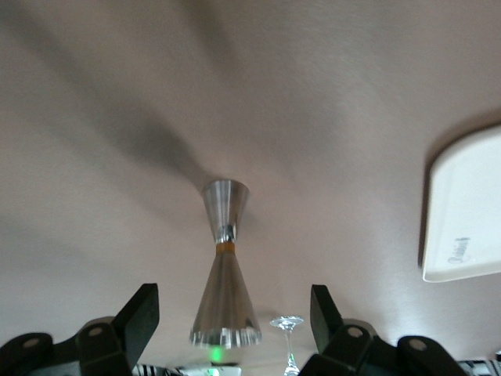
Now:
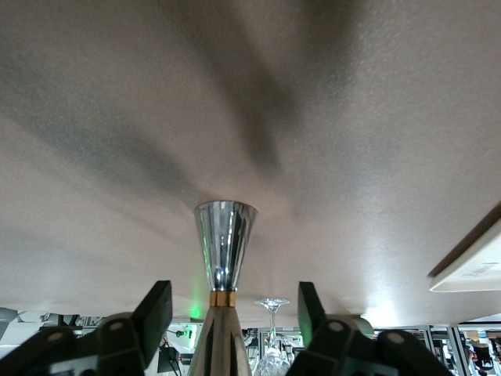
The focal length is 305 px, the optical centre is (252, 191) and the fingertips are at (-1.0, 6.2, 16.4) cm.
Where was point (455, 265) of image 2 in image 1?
[430, 243]
